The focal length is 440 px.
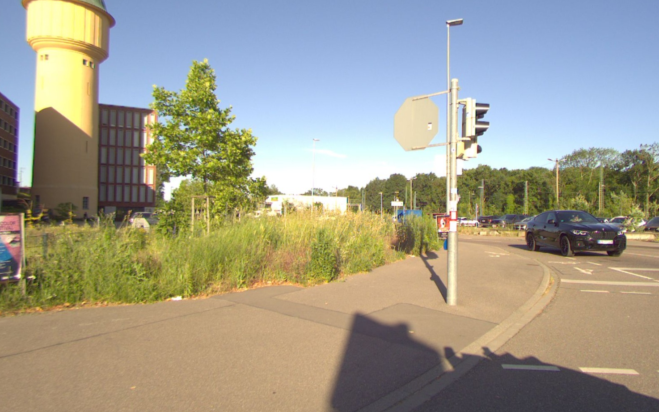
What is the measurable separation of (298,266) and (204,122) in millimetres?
7942

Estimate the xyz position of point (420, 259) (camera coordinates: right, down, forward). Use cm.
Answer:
(244, 138, 1185)

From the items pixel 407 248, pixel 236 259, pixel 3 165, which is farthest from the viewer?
pixel 3 165

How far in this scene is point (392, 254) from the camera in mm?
11615

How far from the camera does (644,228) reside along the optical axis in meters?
29.3

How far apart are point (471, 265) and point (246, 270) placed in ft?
18.3

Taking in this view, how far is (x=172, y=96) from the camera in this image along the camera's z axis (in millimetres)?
15320

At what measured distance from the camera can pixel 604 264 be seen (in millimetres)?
12441

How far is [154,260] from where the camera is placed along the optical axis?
829cm

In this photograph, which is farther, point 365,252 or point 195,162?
point 195,162

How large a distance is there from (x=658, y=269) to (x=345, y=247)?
796cm

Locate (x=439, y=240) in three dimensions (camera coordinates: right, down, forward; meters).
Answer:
(4.18, 1.28, 16.81)

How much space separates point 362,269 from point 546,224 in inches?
456

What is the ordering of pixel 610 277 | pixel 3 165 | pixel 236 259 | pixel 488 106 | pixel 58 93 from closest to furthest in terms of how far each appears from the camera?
pixel 488 106, pixel 236 259, pixel 610 277, pixel 58 93, pixel 3 165

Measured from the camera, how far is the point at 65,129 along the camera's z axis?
222 ft

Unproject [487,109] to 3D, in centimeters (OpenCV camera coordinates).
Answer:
(246, -143, 681)

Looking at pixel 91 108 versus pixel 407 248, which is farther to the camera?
pixel 91 108

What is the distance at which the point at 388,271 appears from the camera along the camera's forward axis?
9.59 meters

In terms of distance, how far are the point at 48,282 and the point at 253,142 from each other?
32.5 feet

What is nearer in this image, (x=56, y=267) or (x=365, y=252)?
(x=56, y=267)

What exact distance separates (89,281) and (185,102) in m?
9.87

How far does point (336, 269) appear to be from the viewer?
29.8 feet

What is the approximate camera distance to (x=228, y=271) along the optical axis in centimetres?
789
